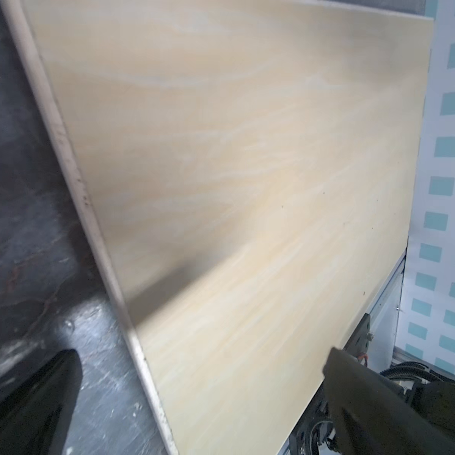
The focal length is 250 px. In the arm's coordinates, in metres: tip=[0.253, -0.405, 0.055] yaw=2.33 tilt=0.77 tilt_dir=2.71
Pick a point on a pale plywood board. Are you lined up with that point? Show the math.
Pale plywood board: pixel (232, 117)
Where the gripper would land if lowered vertically: (157, 328)
Error right in the picture ≈ 0.039 m
Error up in the picture ≈ 0.088 m
Picture right, in the arm's axes = (cos(yaw), sin(yaw)) = (cos(2.33), sin(2.33)) = (-0.688, 0.725)
Picture up, in the arm's axes = (-sin(yaw), cos(yaw)) = (-0.725, -0.688)
Move = error right · picture right + error up · picture up = 0.039 · (-0.688, 0.725) + 0.088 · (-0.725, -0.688) = (-0.091, -0.032) m
Target = tip + move = (0.253, -0.405) + (-0.091, -0.032) = (0.162, -0.437) m
Length of the move = √((-0.091)² + (-0.032)²) = 0.096 m
Lined up (within 0.02 m)? 0.096 ≥ 0.02, so no
